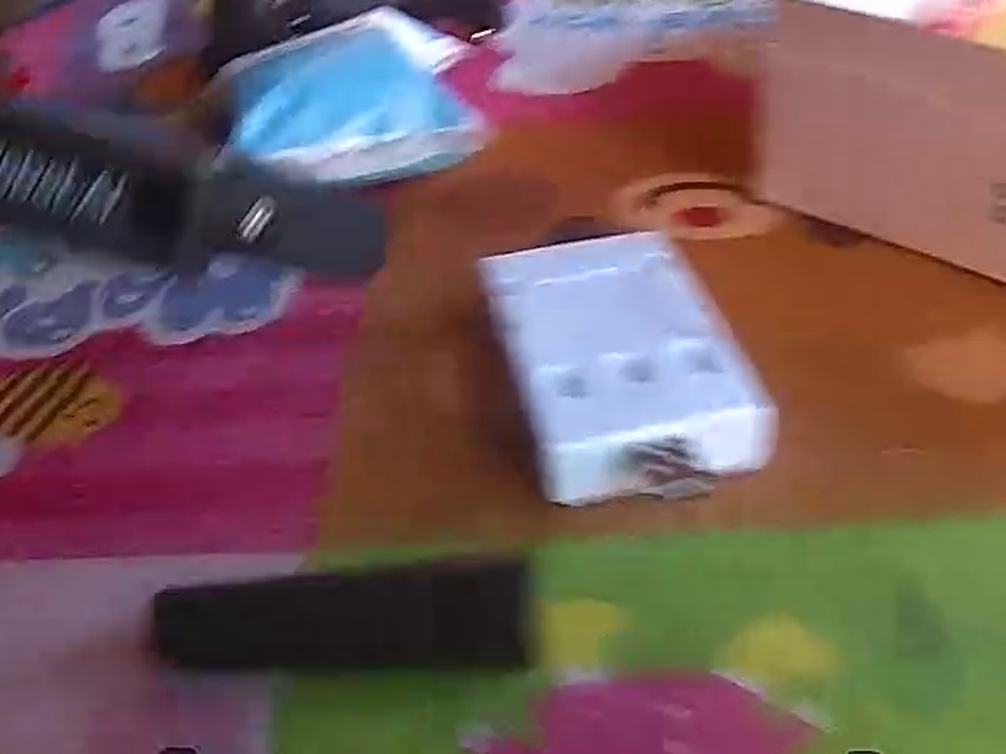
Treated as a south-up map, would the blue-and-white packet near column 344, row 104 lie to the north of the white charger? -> no
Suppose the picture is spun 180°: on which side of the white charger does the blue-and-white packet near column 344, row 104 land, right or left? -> right
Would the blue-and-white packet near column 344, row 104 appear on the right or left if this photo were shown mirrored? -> right
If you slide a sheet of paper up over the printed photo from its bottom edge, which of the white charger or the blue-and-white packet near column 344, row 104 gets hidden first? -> the white charger
